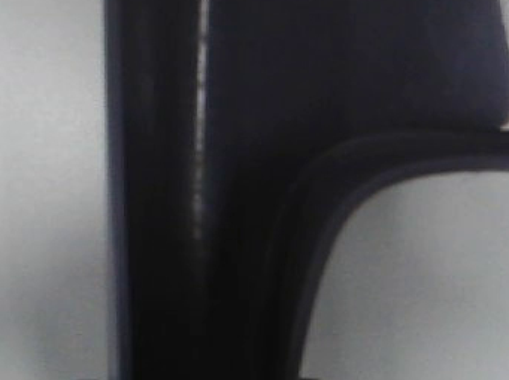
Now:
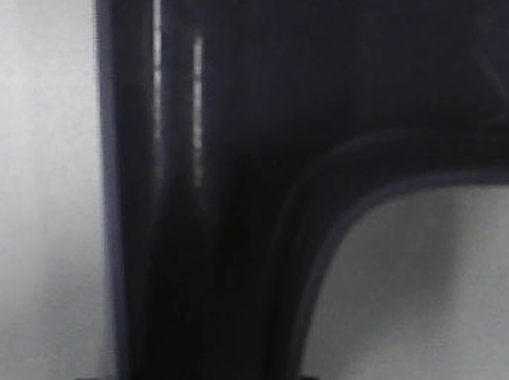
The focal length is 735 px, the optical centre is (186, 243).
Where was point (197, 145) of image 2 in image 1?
moved
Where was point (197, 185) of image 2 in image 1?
moved
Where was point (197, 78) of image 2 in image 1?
moved
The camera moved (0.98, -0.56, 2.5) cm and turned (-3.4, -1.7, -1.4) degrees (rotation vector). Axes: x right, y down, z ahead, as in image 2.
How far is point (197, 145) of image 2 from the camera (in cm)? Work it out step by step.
Same point in image 1: it moved, so can't triangulate
Estimated depth ≈ 11.1 cm
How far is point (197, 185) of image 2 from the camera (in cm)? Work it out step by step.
Same point in image 1: it moved, so can't triangulate
Estimated depth ≈ 11.3 cm
